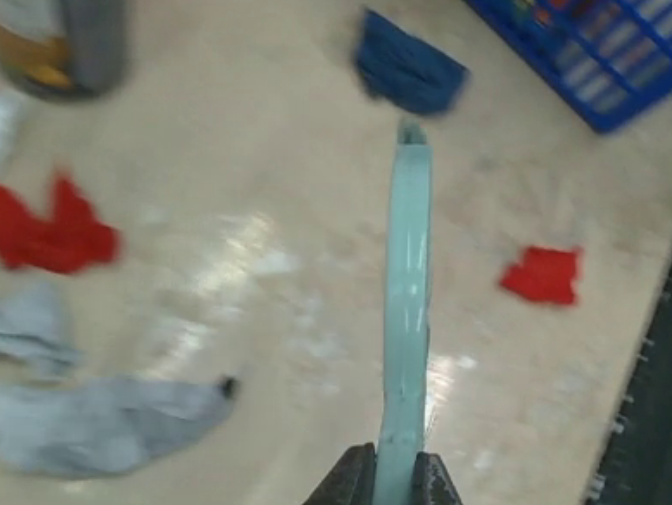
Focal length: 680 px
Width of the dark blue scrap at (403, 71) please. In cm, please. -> 4.4 centimetres
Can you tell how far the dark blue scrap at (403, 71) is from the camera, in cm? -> 44.5 centimetres
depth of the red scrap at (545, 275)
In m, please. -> 0.463 metres
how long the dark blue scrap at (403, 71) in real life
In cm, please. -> 7.2 centimetres
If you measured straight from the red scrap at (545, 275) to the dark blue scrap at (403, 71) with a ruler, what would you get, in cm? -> 16.6 centimetres
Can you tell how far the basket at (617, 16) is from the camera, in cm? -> 43.0 centimetres
